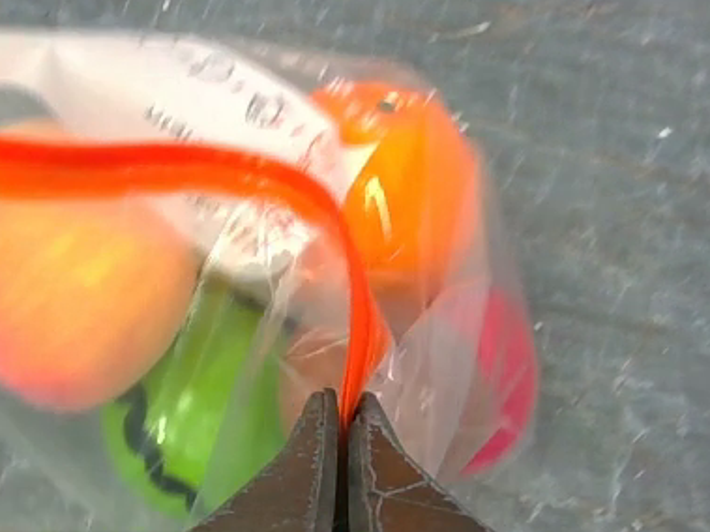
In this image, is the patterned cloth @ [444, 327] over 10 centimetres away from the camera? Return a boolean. Not in this picture
